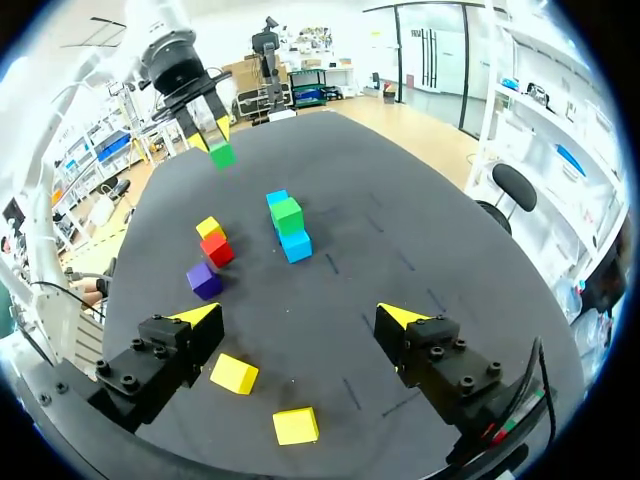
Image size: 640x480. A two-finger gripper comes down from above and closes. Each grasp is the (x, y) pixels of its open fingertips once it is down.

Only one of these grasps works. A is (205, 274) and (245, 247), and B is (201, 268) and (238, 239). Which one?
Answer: B

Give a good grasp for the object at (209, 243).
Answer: [[204, 264], [234, 242]]

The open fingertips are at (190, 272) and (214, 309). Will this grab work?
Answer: Yes

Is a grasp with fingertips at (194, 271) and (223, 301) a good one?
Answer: Yes

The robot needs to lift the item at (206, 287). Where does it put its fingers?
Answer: [[191, 294], [226, 273]]

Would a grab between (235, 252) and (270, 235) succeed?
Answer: No

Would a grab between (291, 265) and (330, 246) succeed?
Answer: No

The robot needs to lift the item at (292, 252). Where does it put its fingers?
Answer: [[271, 238], [311, 223]]

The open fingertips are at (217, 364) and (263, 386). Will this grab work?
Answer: Yes

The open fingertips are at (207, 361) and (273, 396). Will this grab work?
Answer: Yes

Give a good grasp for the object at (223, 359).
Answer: [[228, 409], [249, 340]]

